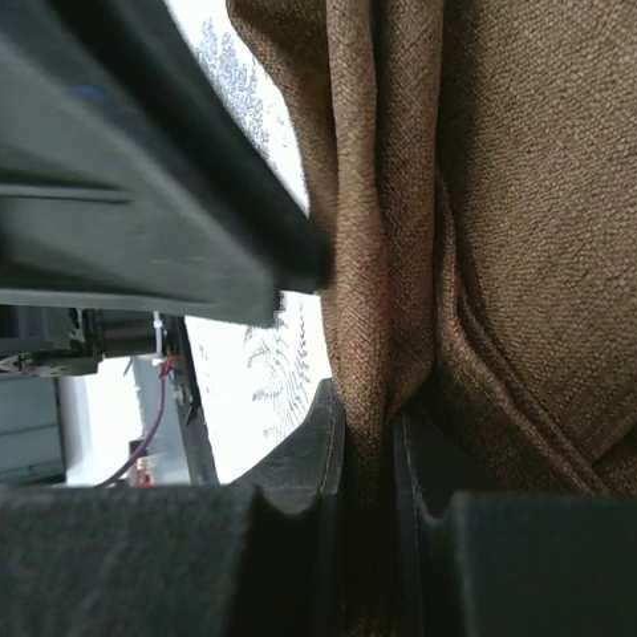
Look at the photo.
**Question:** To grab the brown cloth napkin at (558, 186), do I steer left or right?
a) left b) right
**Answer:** b)

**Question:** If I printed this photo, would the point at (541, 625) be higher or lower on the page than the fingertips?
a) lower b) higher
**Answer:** a)

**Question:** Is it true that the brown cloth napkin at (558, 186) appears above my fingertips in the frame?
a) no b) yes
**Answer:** b)

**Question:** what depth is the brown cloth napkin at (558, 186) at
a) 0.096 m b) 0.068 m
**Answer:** a)

